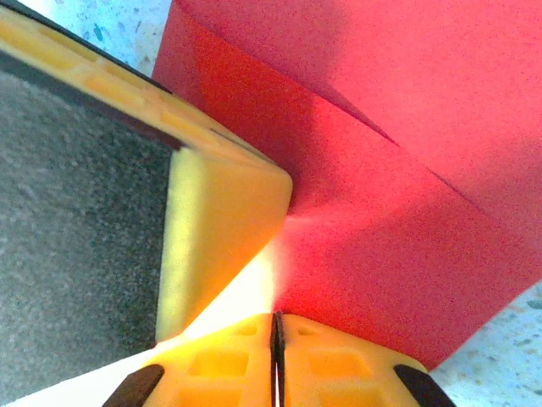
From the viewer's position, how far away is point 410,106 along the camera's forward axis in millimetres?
63

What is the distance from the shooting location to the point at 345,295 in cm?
8.1

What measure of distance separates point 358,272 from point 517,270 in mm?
31

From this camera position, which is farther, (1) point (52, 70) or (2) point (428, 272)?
(2) point (428, 272)

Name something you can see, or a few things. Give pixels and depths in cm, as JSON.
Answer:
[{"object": "sheet", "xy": [407, 169], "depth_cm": 6.6}]

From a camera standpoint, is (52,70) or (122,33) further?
(122,33)

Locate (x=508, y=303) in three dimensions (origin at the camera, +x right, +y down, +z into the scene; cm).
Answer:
(4.6, 1.9, 6.4)

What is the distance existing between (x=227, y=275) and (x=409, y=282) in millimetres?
40

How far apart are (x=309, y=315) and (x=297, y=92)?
5.6 cm

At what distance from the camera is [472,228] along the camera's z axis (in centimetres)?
6.3

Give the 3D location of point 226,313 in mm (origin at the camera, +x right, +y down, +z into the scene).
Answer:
(-14, 33, 103)

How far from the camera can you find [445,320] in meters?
0.071

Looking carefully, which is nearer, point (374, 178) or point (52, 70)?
point (52, 70)

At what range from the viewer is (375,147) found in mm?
68

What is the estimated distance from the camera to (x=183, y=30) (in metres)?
0.083

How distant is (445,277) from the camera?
2.70 inches

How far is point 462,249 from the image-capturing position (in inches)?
2.58
